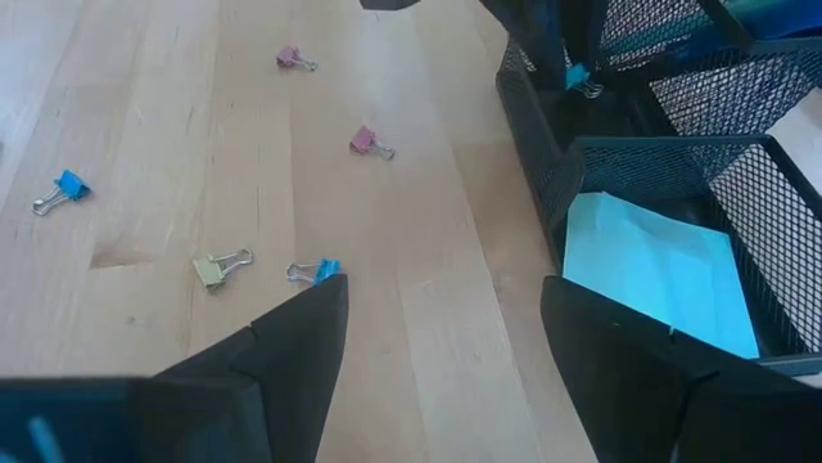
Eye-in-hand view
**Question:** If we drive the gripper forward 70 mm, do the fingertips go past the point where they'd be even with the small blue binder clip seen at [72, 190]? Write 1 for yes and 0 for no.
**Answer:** 0

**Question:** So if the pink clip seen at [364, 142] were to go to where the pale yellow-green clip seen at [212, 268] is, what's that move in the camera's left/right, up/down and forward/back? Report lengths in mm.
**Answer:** 64 mm to the left, then 69 mm down, then 52 mm back

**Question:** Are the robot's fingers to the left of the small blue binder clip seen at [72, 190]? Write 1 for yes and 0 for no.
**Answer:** 0

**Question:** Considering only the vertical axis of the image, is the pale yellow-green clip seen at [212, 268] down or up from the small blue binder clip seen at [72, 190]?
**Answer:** down

